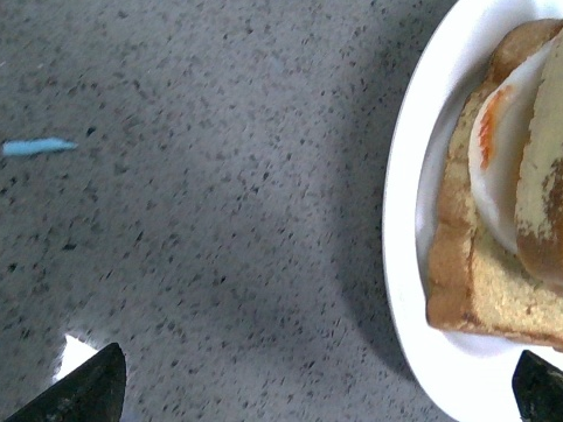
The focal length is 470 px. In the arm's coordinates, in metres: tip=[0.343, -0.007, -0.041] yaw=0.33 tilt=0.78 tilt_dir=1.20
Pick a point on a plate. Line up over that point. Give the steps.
Plate: at (465, 371)
Where the gripper would land: (201, 341)
Gap right in the picture ≈ 0.114 m
Gap up in the picture ≈ -0.015 m
Picture right, in the arm's axes = (cos(yaw), sin(yaw)) = (cos(0.33), sin(0.33)) = (0.946, 0.324)
Picture up, in the arm's axes = (-sin(yaw), cos(yaw)) = (-0.324, 0.946)
Move = gap right · picture right + gap up · picture up = 0.114 · (0.946, 0.324) + (-0.015) · (-0.324, 0.946) = (0.113, 0.023) m
Target = tip + move = (0.343, -0.007) + (0.113, 0.023) = (0.456, 0.016) m
Length of the move = √(0.113² + 0.023²) = 0.115 m
Lined up to begin with (within 0.02 m)? 0.115 ≥ 0.02, so no
